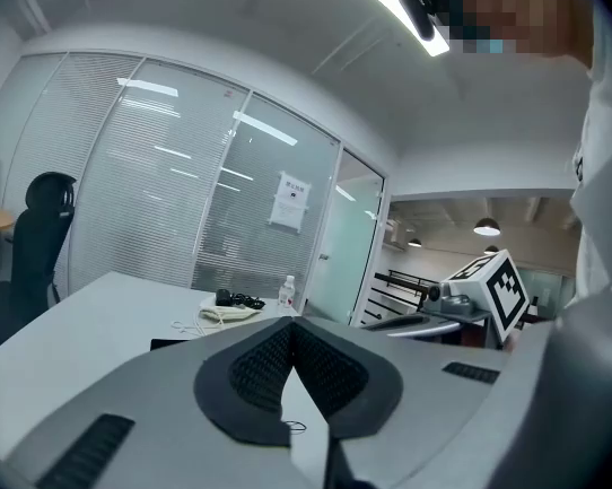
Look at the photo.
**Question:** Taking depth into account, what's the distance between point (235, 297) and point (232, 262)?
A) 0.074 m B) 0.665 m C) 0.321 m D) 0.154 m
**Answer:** B

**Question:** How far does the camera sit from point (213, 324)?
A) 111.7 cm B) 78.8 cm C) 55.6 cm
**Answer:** C

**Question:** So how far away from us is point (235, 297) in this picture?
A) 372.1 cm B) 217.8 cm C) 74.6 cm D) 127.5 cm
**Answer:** C

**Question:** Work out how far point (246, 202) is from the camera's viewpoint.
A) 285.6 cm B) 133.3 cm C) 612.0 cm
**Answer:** B

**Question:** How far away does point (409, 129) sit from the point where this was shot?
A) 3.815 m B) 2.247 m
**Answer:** B

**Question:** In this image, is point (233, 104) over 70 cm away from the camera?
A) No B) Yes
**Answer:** B

